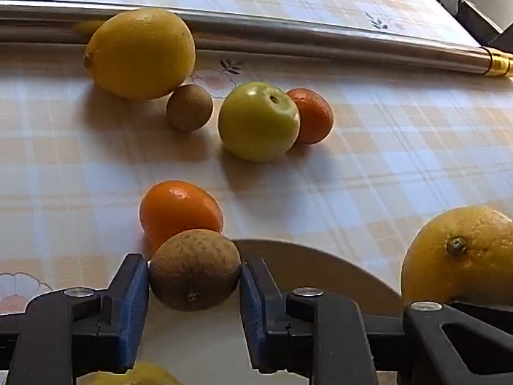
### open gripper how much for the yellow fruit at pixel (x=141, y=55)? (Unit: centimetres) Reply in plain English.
Measured across, the yellow fruit at pixel (x=141, y=55) comes to 6.4 cm.

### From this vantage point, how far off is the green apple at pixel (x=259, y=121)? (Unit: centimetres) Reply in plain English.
From where the picture was taken, the green apple at pixel (x=259, y=121) is about 30.1 cm away.

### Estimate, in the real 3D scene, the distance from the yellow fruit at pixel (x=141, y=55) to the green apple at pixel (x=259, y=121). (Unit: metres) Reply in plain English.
In the real scene, the yellow fruit at pixel (x=141, y=55) and the green apple at pixel (x=259, y=121) are separated by 0.075 m, point to point.

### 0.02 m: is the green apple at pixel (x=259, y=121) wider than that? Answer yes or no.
yes

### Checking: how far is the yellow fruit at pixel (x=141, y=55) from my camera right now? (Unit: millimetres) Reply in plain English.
The distance between the lens and the yellow fruit at pixel (x=141, y=55) is 301 mm.

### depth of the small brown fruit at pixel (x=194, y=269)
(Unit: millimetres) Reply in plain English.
The estimated depth of the small brown fruit at pixel (x=194, y=269) from the camera is 136 mm.

